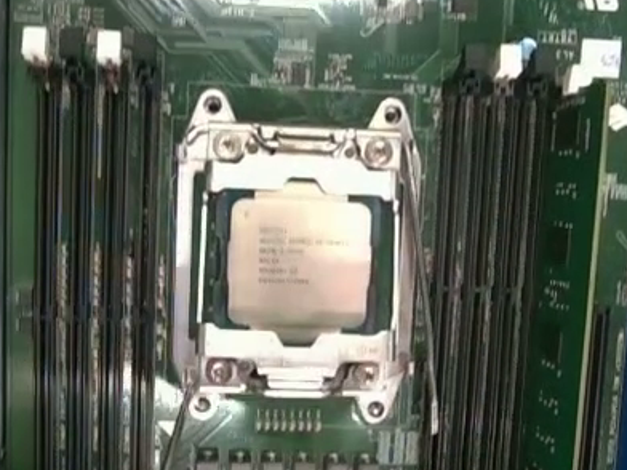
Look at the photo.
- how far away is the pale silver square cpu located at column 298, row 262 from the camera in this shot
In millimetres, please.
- 196 millimetres
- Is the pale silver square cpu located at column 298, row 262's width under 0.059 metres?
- Yep
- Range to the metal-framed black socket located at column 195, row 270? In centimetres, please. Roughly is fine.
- 20 centimetres
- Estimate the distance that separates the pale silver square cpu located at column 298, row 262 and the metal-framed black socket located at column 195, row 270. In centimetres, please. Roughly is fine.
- 3 centimetres
